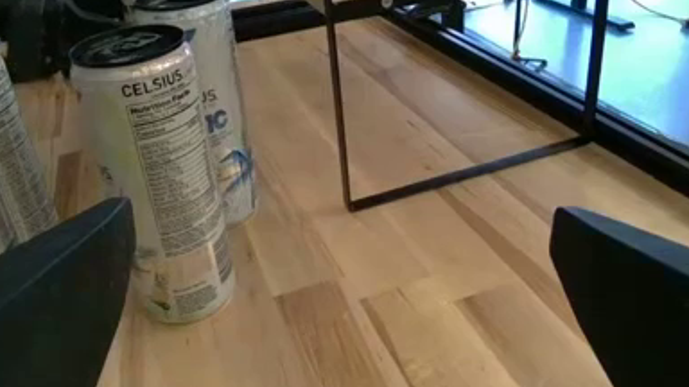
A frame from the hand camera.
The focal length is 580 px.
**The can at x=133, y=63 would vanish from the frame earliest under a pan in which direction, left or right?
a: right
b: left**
a

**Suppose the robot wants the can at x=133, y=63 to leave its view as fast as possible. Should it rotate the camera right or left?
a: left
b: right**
b

